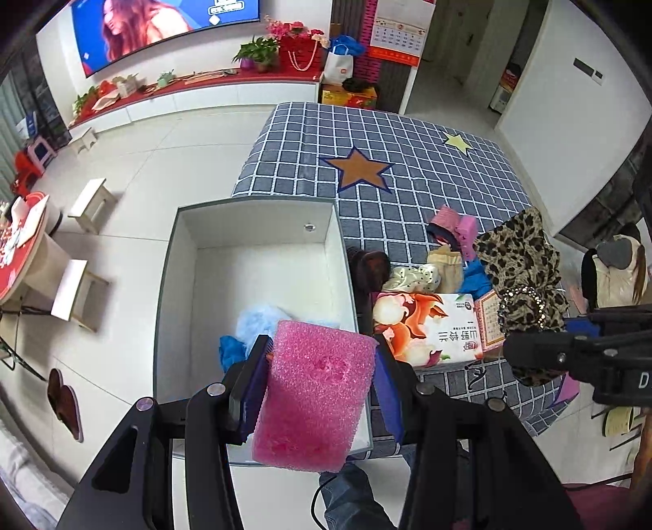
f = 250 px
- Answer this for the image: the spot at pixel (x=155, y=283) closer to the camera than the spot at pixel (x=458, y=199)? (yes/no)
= No
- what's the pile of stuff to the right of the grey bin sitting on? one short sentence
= It's on a dark checked cloth with star shapes on it.
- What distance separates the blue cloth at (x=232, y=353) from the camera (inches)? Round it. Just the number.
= 11
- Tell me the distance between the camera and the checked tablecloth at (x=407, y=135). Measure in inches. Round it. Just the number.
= 23
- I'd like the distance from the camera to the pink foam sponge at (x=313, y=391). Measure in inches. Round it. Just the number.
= 4
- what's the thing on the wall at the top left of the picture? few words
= a TV that's switched on
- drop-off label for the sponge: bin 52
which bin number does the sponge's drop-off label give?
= The label says bin 52.
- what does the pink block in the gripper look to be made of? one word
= Sponge
